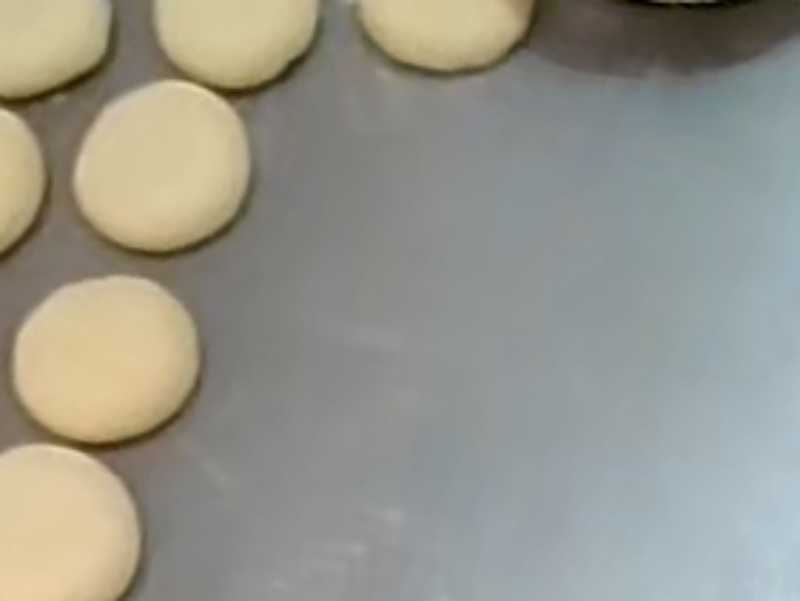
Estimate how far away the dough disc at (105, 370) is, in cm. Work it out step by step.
Endpoints: (10, 360), (202, 360)
Real span ≈ 7.0 cm
Span in the image = 202 − 10 = 192 px
Focal length ≈ 1730 px
Distance = focal length × real span ÷ span in the image = 1730 × 7.0 ÷ 192 = 63.1 cm
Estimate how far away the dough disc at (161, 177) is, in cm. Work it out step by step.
Endpoints: (73, 166), (251, 166)
Real span ≈ 6.8 cm
Span in the image = 251 − 73 = 178 px
Distance = focal length × real span ÷ span in the image = 1730 × 6.8 ÷ 178 = 66.1 cm
